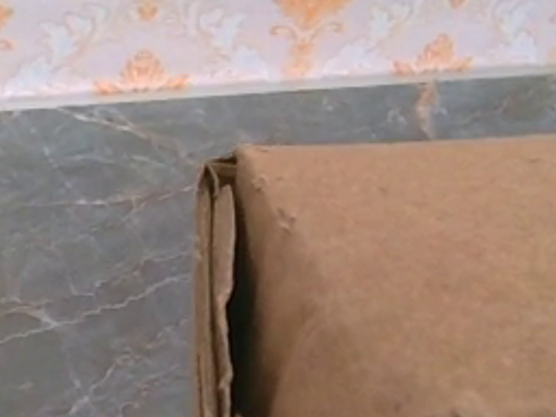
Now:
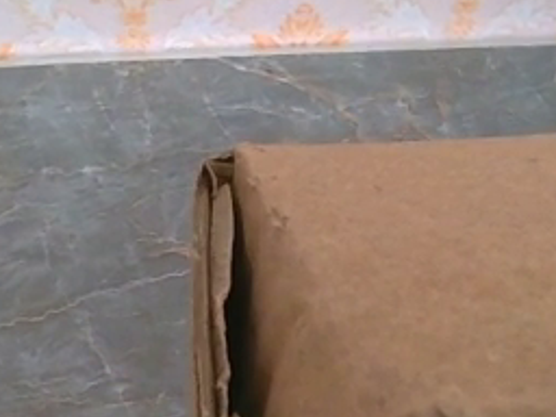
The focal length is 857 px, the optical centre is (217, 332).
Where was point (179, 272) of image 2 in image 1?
[23, 332]
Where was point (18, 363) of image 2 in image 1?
out of view
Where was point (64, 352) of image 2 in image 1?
out of view
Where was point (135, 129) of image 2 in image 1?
out of view
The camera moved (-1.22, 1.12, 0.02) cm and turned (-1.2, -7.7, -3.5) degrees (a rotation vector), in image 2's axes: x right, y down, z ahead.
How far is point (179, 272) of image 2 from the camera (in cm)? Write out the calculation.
Match in image 1: (23, 332)
Lens distortion: small
Without the rotation = (23, 332) rotated by (1.2, 7.7, 3.5) degrees = (142, 306)
Shift in x = 142 − 179 = -37 px
Pixels from centre = 142 − 217 = -75 px
Depth = (focal length × move right − pixels from centre × move ahead) / shift = (857 × (-1.22) − (-75) × 0.02) / (-37) = (-1045.54 − (-1.5)) / (-37) = -1044.04 / (-37) = 28.2 cm
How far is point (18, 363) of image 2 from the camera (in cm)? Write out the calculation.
Match in image 1: out of view, so can't triangulate
Depth by eye ≈ 25.5 cm
